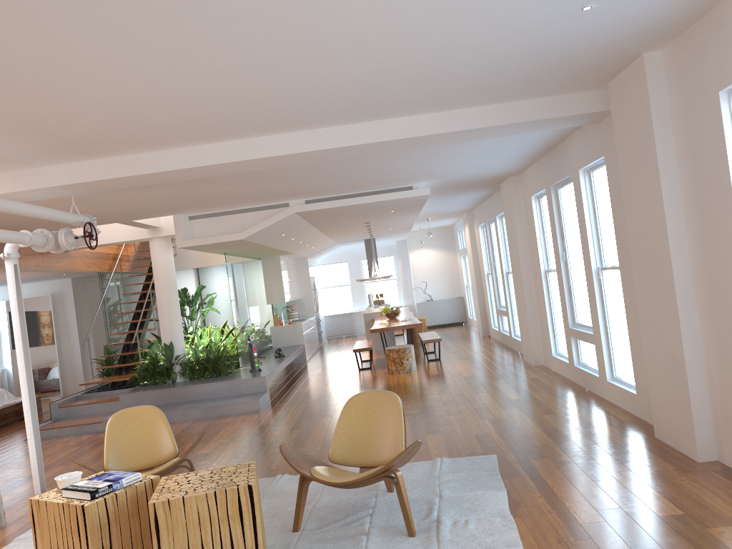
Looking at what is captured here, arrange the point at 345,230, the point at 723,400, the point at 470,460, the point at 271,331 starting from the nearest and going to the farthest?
the point at 723,400, the point at 470,460, the point at 345,230, the point at 271,331

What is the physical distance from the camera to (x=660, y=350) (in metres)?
4.65

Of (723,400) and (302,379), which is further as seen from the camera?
(302,379)

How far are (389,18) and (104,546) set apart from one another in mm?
3162

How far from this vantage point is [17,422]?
10.1 metres

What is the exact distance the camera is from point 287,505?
450 cm

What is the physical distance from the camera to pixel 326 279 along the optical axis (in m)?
18.4

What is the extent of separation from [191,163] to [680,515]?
4.26m

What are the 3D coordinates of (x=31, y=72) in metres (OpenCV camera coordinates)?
(-1.72, -1.04, 3.26)

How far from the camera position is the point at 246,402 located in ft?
27.2

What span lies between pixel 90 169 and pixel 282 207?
348 cm

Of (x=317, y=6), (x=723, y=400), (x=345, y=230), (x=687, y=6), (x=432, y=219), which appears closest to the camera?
(x=317, y=6)

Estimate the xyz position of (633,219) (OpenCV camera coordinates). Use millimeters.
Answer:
(2042, -423, 4836)

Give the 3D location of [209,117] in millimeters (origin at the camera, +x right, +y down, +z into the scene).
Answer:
(-1104, -1109, 4481)

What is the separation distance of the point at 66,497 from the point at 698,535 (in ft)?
11.2

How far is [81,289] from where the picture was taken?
1322 centimetres

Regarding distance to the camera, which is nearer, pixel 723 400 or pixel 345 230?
pixel 723 400

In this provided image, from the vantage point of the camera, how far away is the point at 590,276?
6.43 metres

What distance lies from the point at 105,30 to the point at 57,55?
1.24 feet

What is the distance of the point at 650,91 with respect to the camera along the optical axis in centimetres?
430

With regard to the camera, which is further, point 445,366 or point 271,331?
point 271,331

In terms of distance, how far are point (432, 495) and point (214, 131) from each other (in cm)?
310

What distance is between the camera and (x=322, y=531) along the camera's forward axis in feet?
12.8
